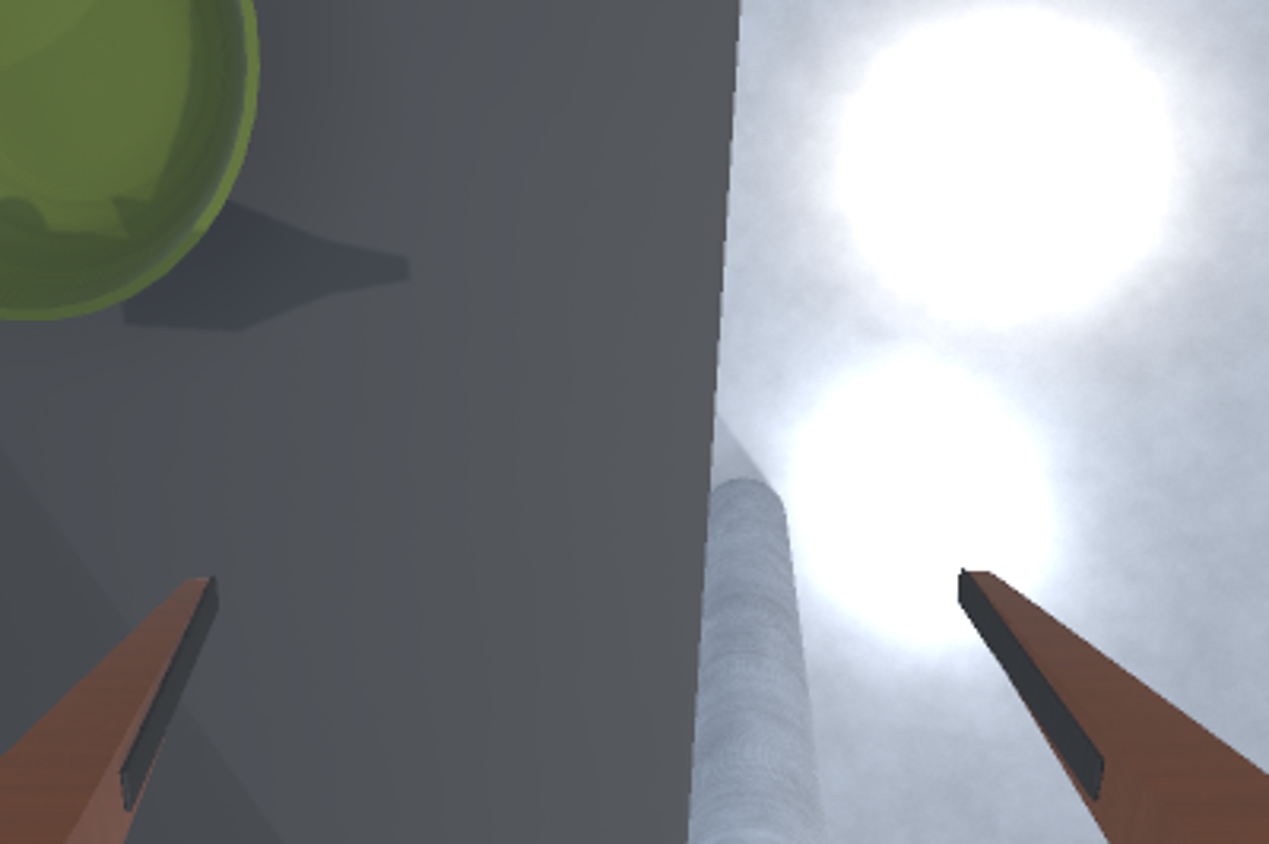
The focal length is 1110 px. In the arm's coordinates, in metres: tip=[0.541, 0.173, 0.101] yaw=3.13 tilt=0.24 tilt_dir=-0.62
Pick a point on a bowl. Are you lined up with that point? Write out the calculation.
Bowl: at (14, 42)
Going straight down, the gripper lands at: (657, 349)
Error right in the image ≈ -0.176 m
Error up in the image ≈ 0.080 m
Image right, in the arm's axes = (cos(yaw), sin(yaw)) = (cos(3.13), sin(3.13)) = (-1.000, 0.012)
Image up, in the arm's axes = (-sin(yaw), cos(yaw)) = (-0.012, -1.000)
Move = error right × image right + error up × image up = -0.176 × (-1.000, 0.012) + 0.080 × (-0.012, -1.000) = (0.175, -0.082) m
Target = tip + move = (0.541, 0.173) + (0.175, -0.082) = (0.716, 0.091) m
Length of the move = √(0.175² + (-0.082)²) = 0.193 m
Lined up (within 0.02 m)? 0.193 ≥ 0.02, so no
